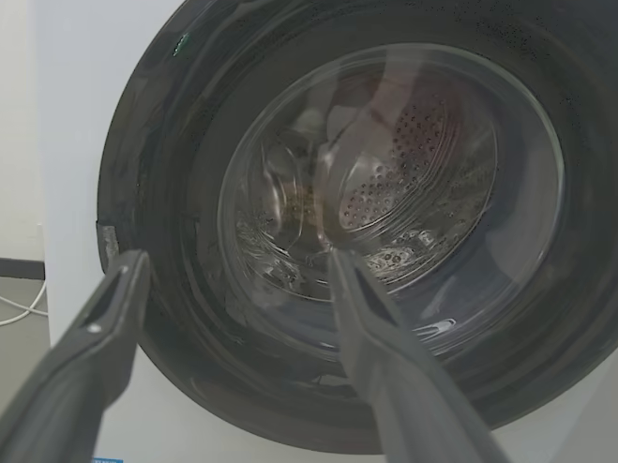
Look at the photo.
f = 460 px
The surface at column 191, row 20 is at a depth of 12 inches.
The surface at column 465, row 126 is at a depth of 17 inches.
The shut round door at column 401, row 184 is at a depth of 18 inches.
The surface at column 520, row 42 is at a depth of 14 inches.
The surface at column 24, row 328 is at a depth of 38 inches.
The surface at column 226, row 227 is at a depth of 17 inches.
